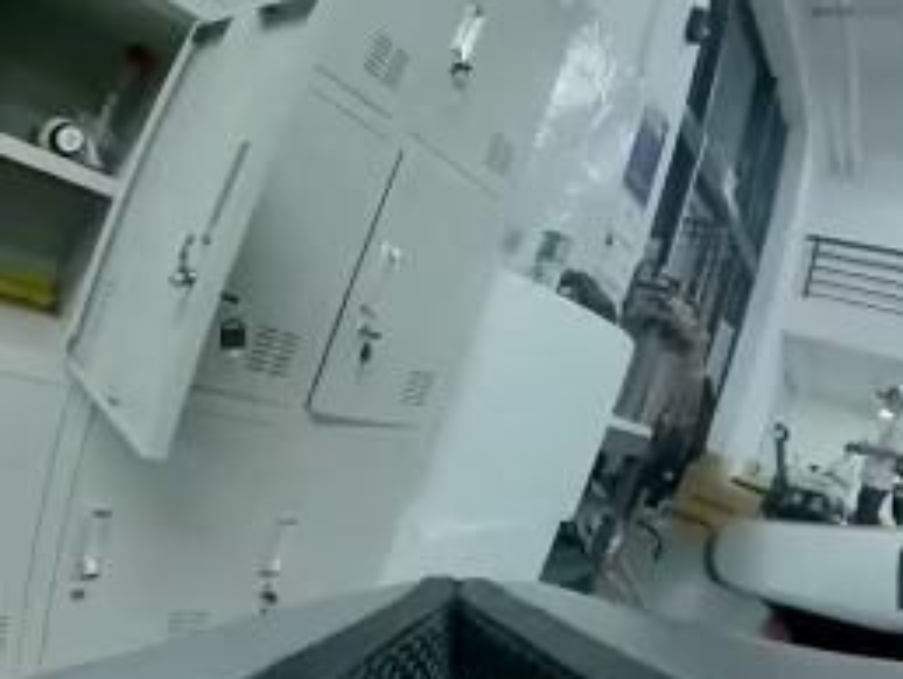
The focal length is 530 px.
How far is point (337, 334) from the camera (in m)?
0.78
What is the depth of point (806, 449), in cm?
540.5
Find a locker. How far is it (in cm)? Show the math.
Pixel: (404, 320)
Endpoints: (368, 423), (458, 176)
Size in the image = √((458 − 368)² + (423 − 176)²) = 263 px
True size ≈ 44.2 cm
Depth = focal length × true size / size in the image = 530 × 44.2 / 263 = 89.1 cm
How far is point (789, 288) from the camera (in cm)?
553.4
